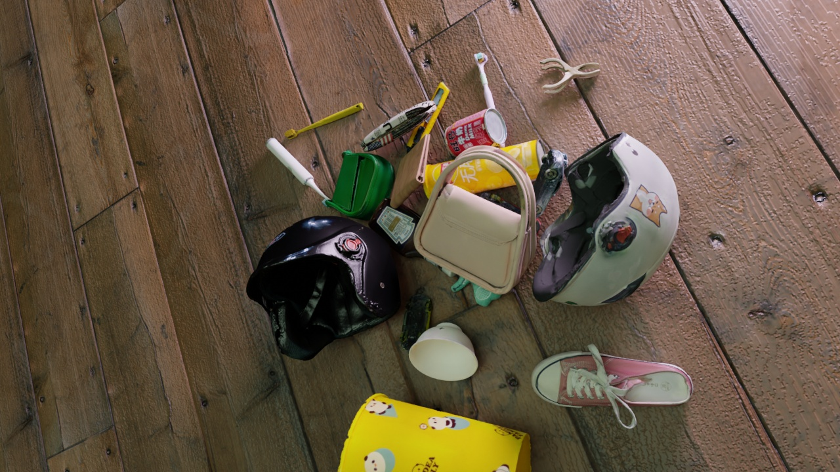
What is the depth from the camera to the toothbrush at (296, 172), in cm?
125.3
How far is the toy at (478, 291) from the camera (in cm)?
105.7
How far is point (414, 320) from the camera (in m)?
1.077
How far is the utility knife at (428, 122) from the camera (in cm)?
114.8
